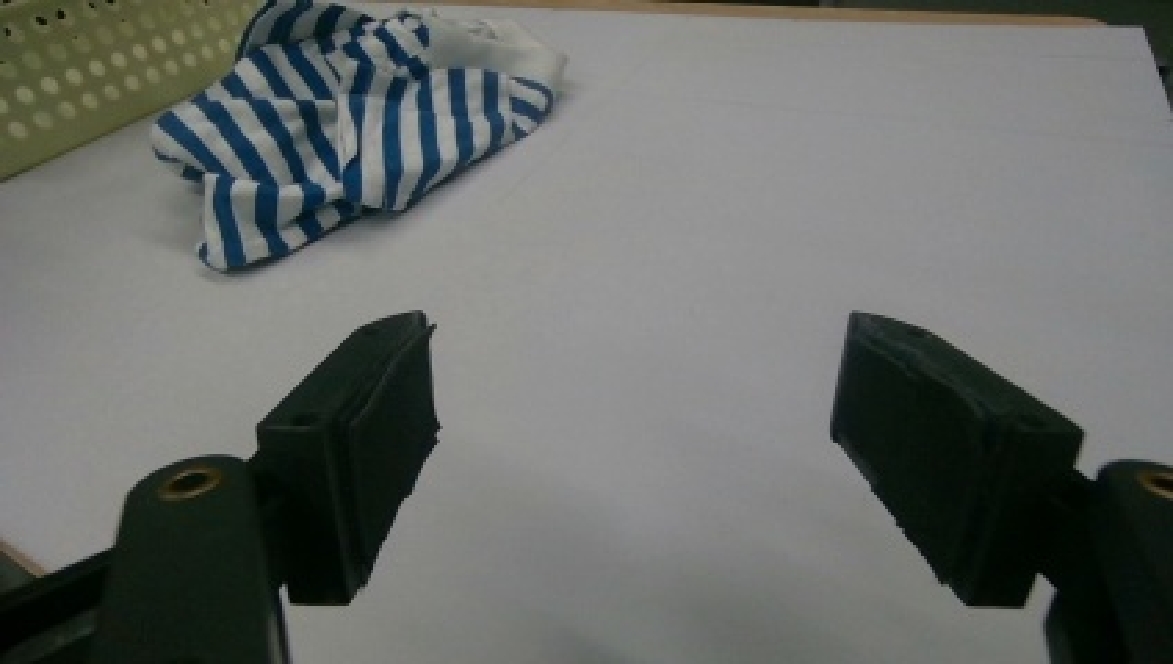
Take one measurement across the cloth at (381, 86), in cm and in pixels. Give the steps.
Physical size ≈ 21.1 cm
Opposite edges: (172, 168), (525, 30)
Size in pixels = √((525 − 172)² + (168 − 30)²) = 379 px
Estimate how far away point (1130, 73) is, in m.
0.333
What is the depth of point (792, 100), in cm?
34.2
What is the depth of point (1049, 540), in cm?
6.9
